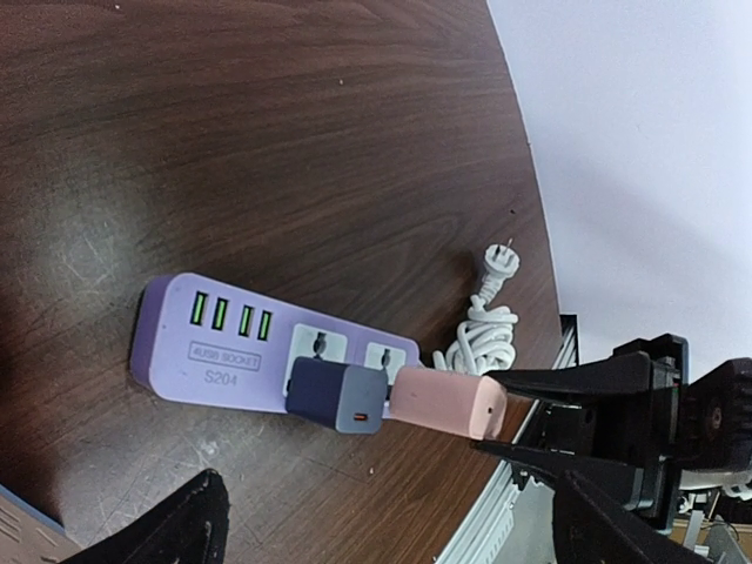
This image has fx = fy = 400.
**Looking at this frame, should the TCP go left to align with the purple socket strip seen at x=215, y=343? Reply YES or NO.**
YES.

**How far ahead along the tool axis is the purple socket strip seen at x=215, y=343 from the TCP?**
59 mm.

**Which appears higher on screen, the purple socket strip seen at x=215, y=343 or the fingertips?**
The purple socket strip seen at x=215, y=343.

